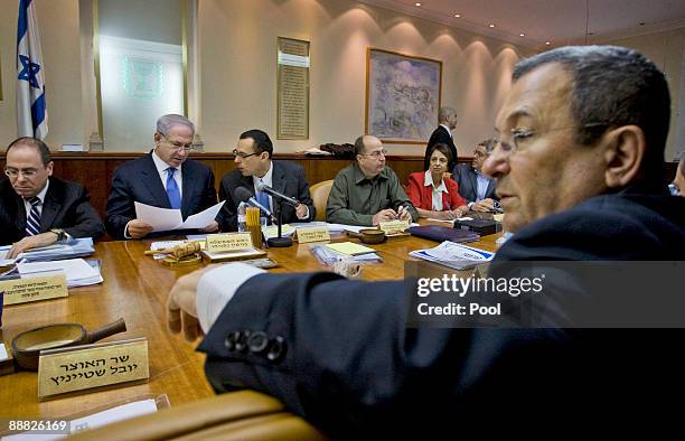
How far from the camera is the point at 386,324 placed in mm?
470

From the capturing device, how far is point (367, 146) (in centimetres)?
324

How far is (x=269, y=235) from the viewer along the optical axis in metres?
2.12

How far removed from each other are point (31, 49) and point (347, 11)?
3.61m

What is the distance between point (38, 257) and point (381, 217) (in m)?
1.66

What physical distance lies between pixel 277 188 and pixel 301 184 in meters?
0.18

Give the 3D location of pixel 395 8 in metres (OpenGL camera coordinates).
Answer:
(0.73, 2.89, -6.23)

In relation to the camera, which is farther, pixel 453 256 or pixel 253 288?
pixel 453 256

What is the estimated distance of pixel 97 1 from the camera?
173 inches

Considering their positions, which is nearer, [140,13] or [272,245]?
[272,245]

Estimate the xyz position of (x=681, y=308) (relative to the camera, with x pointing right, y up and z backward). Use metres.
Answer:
(0.38, -0.10, -0.51)

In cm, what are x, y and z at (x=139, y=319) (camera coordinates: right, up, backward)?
(-50, -24, -112)

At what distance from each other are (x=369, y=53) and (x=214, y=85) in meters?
2.24

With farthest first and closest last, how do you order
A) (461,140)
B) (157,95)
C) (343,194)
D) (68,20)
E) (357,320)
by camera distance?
(461,140)
(157,95)
(68,20)
(343,194)
(357,320)

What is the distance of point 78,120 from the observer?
4.20 metres

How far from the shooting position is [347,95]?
19.8 feet

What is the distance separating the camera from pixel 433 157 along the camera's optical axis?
12.1 ft

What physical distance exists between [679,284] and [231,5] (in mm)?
5292

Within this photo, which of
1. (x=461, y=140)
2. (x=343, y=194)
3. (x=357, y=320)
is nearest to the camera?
(x=357, y=320)

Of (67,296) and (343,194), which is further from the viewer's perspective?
(343,194)

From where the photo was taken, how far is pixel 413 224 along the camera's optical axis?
2674 mm

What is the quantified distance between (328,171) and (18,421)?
4906 millimetres

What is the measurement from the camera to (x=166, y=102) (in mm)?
4996
